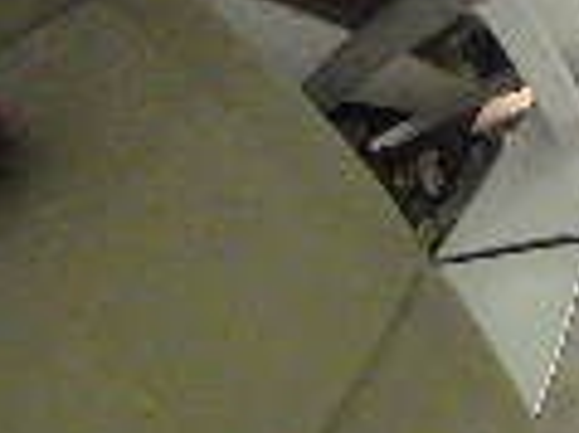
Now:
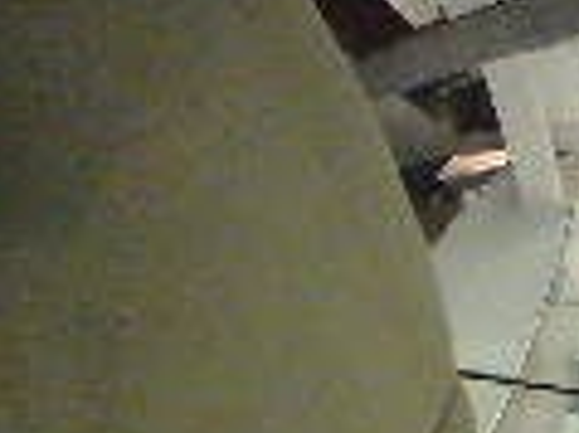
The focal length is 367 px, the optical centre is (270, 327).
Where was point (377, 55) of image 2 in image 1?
[373, 22]
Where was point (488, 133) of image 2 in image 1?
[508, 74]
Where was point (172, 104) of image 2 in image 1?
[129, 105]
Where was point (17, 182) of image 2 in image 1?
[56, 160]
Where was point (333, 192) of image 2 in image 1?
[248, 129]
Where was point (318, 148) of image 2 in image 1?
[231, 105]
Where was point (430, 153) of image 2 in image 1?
[457, 107]
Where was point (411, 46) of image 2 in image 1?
[403, 5]
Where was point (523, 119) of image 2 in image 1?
[533, 51]
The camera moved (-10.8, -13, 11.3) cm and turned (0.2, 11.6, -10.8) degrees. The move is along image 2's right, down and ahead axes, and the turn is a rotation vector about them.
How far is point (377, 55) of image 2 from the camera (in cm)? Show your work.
Same point in image 1: (373, 22)
Lens distortion: too large to triangulate
Estimated depth ≈ 399.9 cm
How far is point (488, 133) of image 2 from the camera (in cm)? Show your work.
Same point in image 1: (508, 74)
Lens distortion: too large to triangulate
Estimated depth ≈ 527.9 cm
